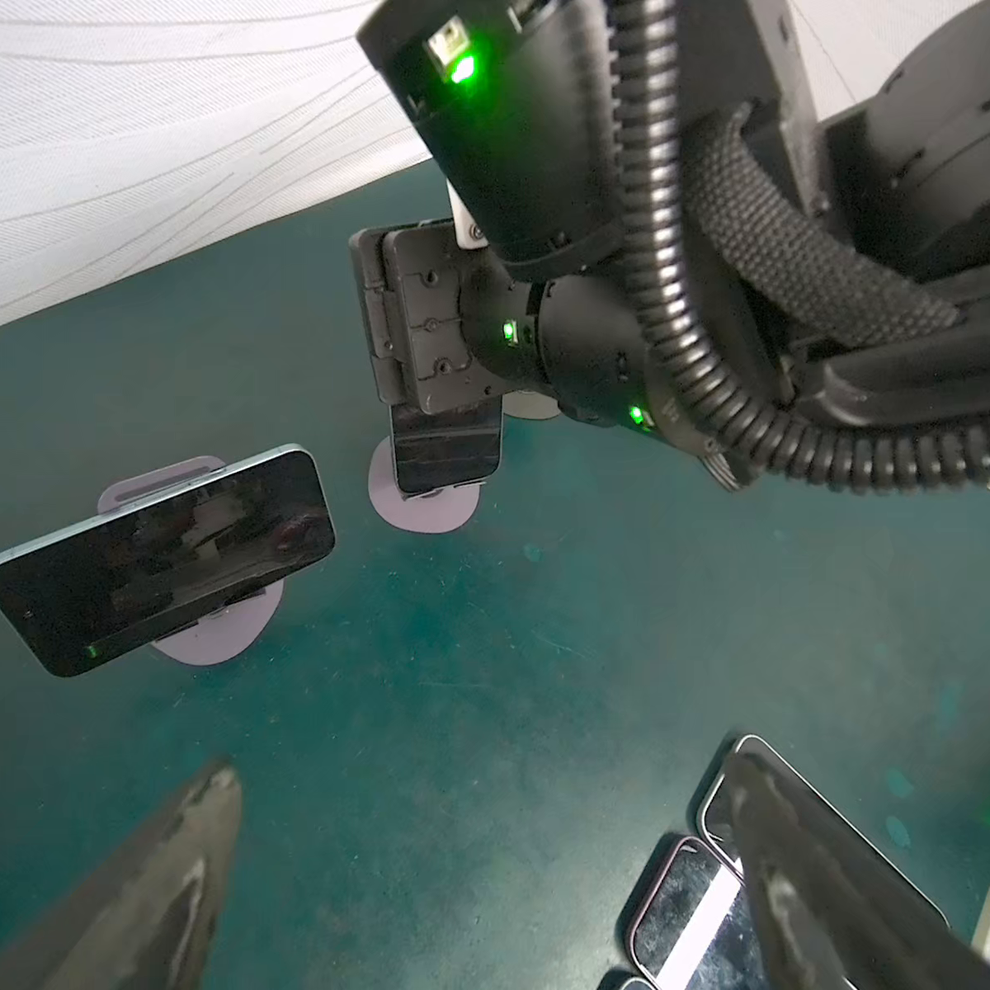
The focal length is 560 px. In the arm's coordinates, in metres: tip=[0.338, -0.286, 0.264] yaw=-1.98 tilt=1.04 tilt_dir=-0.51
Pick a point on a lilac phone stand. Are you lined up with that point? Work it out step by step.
Lilac phone stand: at (219, 637)
Going straight down, the gripper lands at: (399, 835)
Offset right in the image ≈ -0.115 m
Offset up in the image ≈ 0.097 m
Image right, in the arm's axes = (cos(yaw), sin(yaw)) = (cos(-1.98), sin(-1.98)) = (-0.398, -0.917)
Image up, in the arm's axes = (-sin(yaw), cos(yaw)) = (0.917, -0.398)
Move = offset right × image right + offset up × image up = -0.115 × (-0.398, -0.917) + 0.097 × (0.917, -0.398) = (0.135, 0.067) m
New position = tip + move = (0.338, -0.286) + (0.135, 0.067) = (0.473, -0.219) m
Length of the move = √(0.135² + 0.067²) = 0.151 m
Lined up (within 0.02 m)? 0.151 ≥ 0.02, so no
